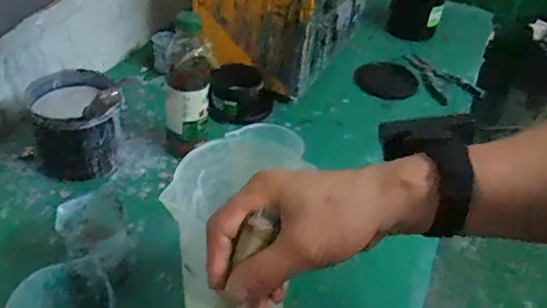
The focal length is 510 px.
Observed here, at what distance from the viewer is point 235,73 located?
3.062ft

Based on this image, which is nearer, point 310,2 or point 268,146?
point 268,146

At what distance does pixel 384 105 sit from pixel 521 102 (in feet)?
3.792

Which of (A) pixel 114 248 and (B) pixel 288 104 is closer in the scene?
(A) pixel 114 248

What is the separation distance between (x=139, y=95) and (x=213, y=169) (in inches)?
16.84

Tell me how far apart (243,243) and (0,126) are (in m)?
0.639

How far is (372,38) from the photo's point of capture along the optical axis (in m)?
1.181

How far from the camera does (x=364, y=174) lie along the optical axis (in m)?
0.351

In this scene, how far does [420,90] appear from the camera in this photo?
1.035 meters

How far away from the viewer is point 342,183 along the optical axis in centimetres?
34.8

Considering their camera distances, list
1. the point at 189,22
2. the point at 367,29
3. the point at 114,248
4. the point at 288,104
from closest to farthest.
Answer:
the point at 114,248, the point at 189,22, the point at 288,104, the point at 367,29

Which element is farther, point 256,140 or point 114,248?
point 256,140

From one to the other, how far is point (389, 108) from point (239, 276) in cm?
78.6

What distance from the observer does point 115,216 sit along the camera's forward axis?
2.019 feet

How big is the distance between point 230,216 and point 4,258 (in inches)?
17.05

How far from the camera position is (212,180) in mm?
558

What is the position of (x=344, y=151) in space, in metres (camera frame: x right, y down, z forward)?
(0.127, -0.004, 0.916)

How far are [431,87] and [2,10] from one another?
2.537ft

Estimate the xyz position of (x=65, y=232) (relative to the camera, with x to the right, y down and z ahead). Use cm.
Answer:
(-23.3, 8.8, 57.5)

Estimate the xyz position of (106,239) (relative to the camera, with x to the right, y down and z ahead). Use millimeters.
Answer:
(-192, 99, 593)

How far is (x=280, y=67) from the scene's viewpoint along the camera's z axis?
0.974 m

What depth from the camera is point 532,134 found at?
357mm

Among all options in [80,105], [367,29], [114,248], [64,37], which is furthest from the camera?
[367,29]
